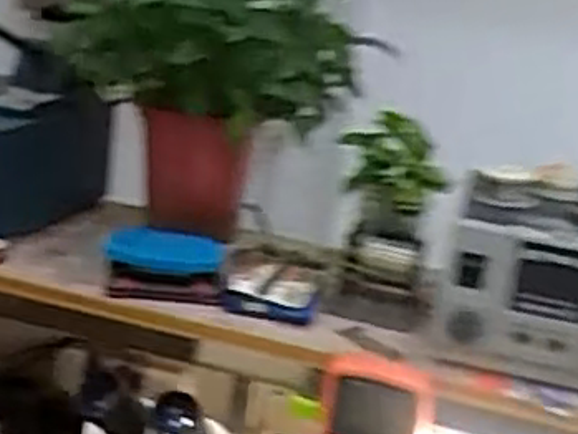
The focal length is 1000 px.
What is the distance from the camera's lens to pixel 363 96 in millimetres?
1231

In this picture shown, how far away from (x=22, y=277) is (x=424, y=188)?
1.491 feet

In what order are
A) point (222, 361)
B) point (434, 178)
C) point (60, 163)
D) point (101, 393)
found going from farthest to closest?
point (60, 163)
point (434, 178)
point (222, 361)
point (101, 393)

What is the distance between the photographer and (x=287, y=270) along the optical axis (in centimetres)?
107.2

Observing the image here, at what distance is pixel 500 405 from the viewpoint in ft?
2.997

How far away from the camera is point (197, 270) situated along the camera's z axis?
1019mm

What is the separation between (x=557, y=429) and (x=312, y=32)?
0.556 meters

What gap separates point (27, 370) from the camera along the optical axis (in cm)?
137.1

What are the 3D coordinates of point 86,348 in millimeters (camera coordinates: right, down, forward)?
(-272, 177, 1333)

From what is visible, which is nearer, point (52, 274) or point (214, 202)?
point (52, 274)

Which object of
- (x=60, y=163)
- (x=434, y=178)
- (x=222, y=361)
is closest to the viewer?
(x=222, y=361)

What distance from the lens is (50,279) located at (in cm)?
101.4

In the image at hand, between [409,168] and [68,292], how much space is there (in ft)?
1.305

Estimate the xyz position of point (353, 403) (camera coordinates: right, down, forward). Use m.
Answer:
(0.058, 0.168, 0.903)

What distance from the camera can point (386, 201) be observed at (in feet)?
3.654

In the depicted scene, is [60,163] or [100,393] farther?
[60,163]

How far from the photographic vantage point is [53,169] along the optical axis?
129.4cm

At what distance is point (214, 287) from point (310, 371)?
0.135 m

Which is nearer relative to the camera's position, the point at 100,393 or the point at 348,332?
the point at 100,393

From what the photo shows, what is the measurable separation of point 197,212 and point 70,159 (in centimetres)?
18.9

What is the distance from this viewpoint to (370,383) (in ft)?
2.946

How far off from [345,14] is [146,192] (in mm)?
328

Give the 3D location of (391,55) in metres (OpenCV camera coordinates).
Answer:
(0.133, -0.210, 1.301)
